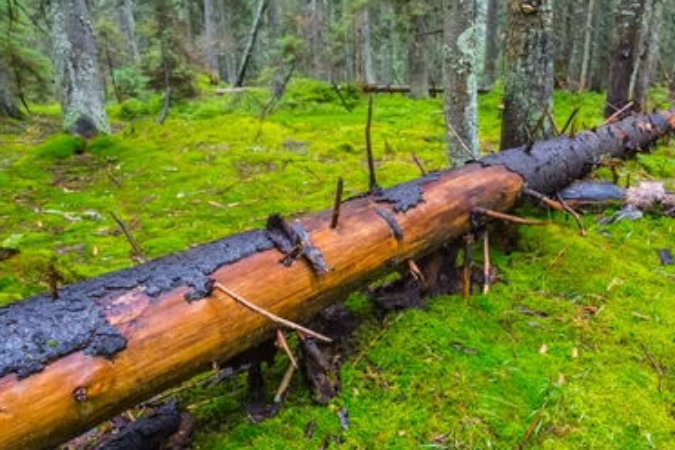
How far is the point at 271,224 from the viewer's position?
2.26 metres

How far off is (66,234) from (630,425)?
14.4 ft

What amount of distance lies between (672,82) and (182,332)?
542 inches

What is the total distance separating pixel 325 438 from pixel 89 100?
7.29 meters

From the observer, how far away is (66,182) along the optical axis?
6.24m

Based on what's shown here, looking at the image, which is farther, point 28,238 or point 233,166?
point 233,166

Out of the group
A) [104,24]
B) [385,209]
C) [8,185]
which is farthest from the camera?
[104,24]

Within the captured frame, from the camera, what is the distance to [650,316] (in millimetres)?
2568

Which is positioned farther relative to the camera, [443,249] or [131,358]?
[443,249]

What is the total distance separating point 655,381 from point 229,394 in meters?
2.08

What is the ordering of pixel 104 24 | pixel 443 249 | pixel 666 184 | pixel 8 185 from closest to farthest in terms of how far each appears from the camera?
pixel 443 249 < pixel 666 184 < pixel 8 185 < pixel 104 24

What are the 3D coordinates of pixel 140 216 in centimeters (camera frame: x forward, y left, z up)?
(488, 182, 10)

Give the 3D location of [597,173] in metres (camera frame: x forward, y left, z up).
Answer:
(4.75, -2.92, 0.57)

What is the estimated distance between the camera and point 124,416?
7.91 feet

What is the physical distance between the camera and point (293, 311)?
213 cm

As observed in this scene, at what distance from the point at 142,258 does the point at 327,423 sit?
2.24 metres

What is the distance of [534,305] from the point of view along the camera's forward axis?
9.18 feet

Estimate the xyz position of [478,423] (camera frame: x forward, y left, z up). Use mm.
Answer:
(1981, -620, -856)

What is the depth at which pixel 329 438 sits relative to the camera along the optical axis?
6.71 ft

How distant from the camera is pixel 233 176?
611 cm

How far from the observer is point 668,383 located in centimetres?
209

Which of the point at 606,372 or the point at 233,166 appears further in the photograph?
the point at 233,166

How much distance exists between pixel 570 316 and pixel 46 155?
7163 mm
